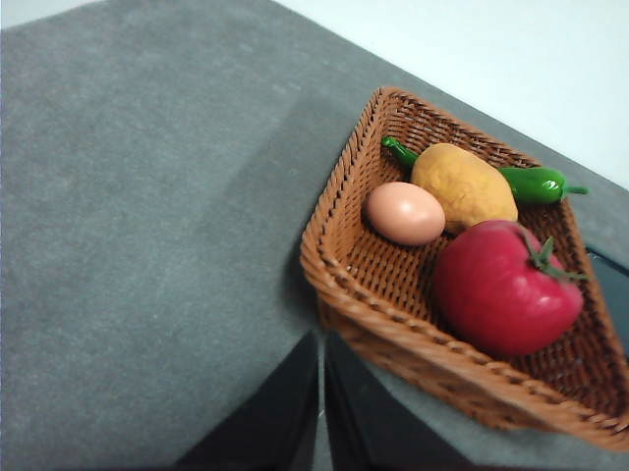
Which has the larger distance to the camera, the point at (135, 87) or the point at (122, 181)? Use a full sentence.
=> Between the point at (135, 87) and the point at (122, 181), the one lying at greater depth is the point at (135, 87).
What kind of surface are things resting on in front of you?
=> A flat, dark grey surface
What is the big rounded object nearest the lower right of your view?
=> It looks like a red tomato with a green stem.
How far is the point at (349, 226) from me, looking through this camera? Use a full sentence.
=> Measured from the camera, the point at (349, 226) is 11.7 in away.
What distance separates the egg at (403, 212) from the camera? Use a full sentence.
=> The camera is separated from the egg at (403, 212) by 12.1 in.
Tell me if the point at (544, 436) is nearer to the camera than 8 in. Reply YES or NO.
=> NO.
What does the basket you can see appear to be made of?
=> It seems to be made of brown woven wicker.
